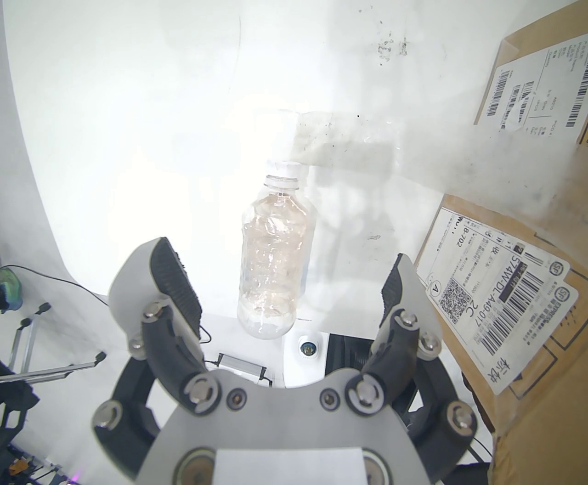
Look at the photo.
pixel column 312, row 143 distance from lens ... 8.1 in
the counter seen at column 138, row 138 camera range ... 8.8 in
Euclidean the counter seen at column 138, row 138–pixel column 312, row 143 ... 7.1 in
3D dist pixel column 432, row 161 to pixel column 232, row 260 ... 9.2 in
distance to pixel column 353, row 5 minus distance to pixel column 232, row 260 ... -4.4 in
